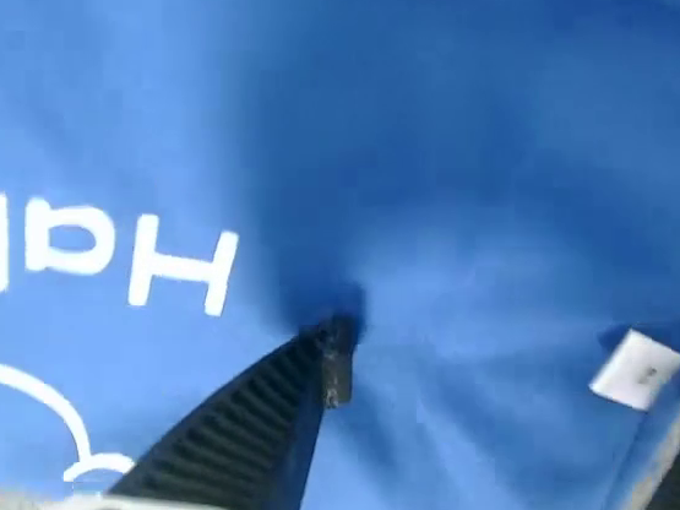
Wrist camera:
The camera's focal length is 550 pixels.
Question: What's the actual width across the small white tag in millimeters? Digits only.
Answer: 16

Question: What's the depth of the small white tag in this frame in millimeters? Digits only.
Answer: 139

